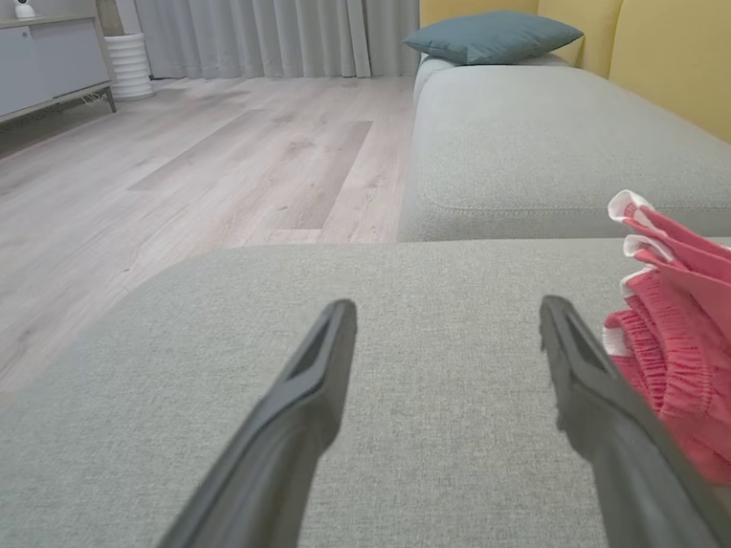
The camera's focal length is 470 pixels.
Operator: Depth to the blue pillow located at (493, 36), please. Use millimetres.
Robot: 1494 mm
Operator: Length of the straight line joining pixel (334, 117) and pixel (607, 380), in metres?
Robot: 2.541 m
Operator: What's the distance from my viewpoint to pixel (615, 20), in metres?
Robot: 1.335 m
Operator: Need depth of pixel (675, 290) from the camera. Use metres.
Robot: 0.183 m
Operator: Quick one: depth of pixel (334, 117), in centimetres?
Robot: 246.8 cm
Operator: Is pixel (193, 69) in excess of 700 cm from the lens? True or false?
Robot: false
